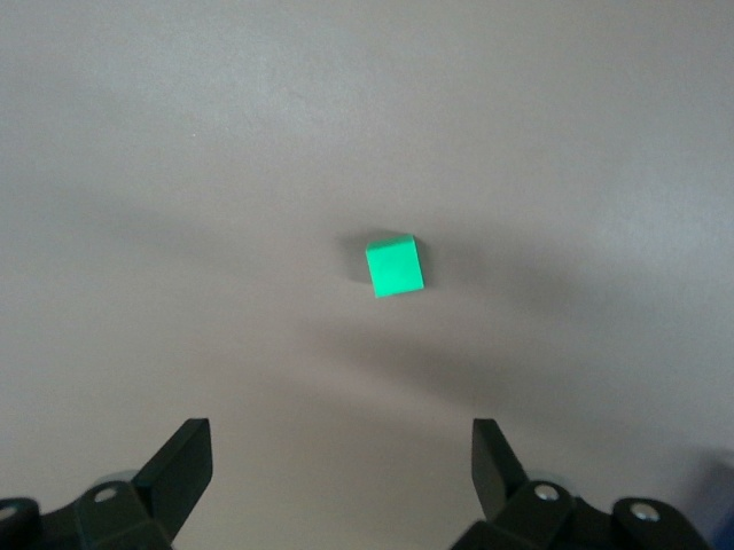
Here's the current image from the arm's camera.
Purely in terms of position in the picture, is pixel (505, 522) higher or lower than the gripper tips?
lower
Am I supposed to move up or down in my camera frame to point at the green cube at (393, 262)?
up
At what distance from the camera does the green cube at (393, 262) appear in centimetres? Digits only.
30.1
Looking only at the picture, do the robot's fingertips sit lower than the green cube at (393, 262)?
yes
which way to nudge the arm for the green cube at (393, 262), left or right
right
